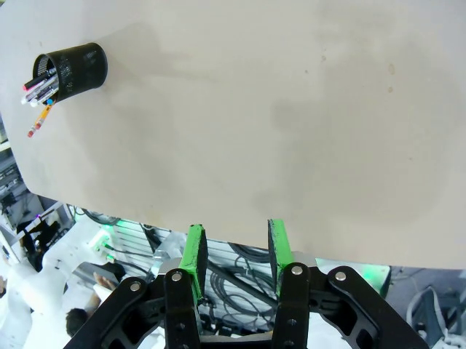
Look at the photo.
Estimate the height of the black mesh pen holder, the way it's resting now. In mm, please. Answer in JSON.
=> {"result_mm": 98}
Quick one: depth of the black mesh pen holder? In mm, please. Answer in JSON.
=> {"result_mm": 296}
